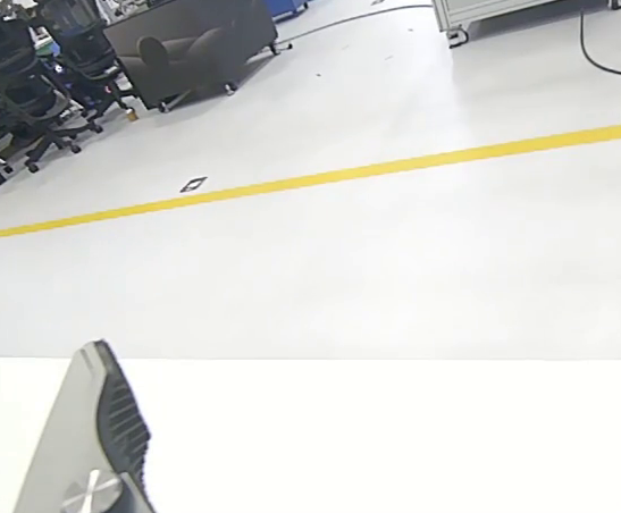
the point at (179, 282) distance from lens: 2.1 m
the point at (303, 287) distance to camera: 1.8 m
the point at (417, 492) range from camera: 0.4 m
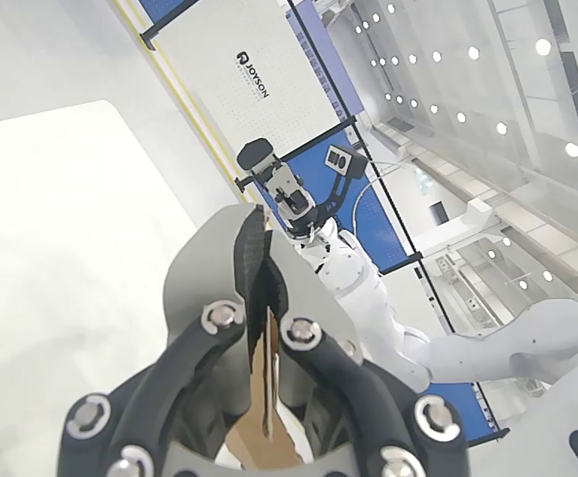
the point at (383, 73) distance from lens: 7.1 m
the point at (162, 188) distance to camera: 0.7 m
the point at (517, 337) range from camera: 0.6 m
